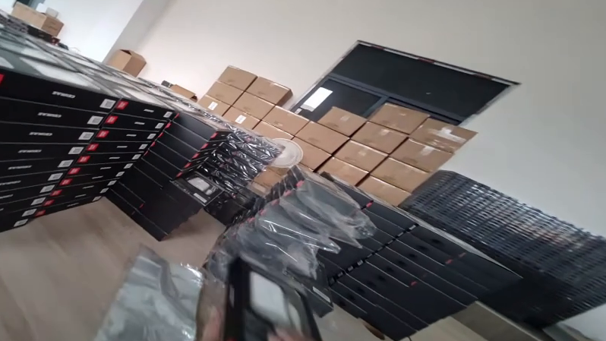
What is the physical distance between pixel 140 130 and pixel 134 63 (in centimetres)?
290.1

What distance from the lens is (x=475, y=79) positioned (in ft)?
9.564

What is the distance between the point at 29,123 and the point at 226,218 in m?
0.683

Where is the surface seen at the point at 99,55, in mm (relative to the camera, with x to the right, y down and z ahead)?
(-2490, -2017, 2255)

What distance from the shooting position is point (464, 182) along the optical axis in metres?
2.999

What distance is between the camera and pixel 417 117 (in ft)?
8.016

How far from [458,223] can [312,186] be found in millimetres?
2629

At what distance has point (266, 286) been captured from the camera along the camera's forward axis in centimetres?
35.9

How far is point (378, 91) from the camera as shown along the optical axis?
288.1 cm

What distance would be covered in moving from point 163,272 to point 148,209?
15.4 cm

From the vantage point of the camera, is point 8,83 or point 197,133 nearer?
point 8,83

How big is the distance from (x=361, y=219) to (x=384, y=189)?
2.118m

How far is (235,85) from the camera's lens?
7.326 ft

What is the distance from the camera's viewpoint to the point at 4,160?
153 mm

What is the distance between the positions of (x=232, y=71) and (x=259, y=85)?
323 mm

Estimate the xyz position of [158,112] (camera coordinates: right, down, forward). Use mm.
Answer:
(-228, -127, 364)

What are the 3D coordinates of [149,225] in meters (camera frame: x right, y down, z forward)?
(-0.310, 0.175, 0.494)

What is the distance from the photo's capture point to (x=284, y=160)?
2142 mm

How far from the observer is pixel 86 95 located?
0.615 ft
